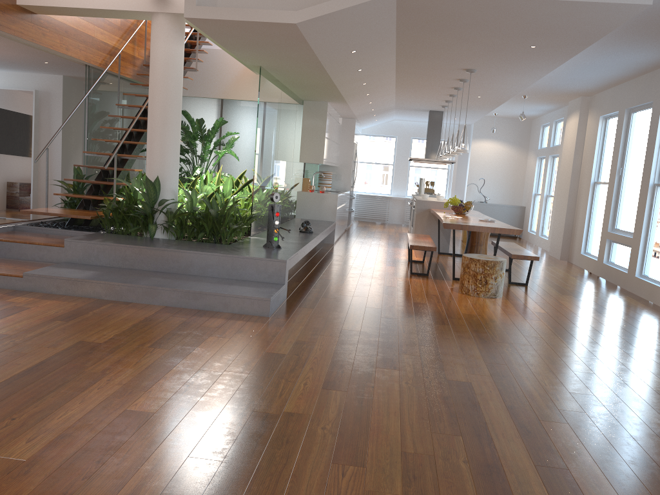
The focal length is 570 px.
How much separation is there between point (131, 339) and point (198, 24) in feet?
8.41

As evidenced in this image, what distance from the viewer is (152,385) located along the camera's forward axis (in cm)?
300

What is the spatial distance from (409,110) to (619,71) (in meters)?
4.93

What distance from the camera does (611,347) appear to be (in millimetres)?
4446

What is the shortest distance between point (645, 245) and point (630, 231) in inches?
22.1

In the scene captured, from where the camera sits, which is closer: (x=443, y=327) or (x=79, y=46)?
(x=443, y=327)

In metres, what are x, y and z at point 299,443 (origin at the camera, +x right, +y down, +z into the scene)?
(-0.13, 0.86, 2.50)

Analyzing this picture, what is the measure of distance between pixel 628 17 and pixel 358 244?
578 centimetres

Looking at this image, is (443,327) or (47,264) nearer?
(443,327)

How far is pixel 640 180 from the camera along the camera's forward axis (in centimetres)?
727

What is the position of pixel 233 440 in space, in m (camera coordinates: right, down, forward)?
(-0.42, 0.84, 2.47)

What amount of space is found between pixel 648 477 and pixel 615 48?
5.02 m

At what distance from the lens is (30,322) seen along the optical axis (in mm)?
3905

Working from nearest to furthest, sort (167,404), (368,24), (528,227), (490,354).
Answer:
(167,404) < (490,354) < (368,24) < (528,227)

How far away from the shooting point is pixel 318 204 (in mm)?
9347

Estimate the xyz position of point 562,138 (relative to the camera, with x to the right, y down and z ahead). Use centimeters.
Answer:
(431, -202, 1057)

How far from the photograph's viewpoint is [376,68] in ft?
22.6

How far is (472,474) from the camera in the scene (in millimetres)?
2353

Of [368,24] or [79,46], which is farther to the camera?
[79,46]

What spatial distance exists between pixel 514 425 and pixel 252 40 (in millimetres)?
3841

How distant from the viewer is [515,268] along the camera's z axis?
8.28m

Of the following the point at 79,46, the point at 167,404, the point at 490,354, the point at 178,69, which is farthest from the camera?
the point at 79,46

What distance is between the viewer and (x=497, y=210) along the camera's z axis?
13.1m
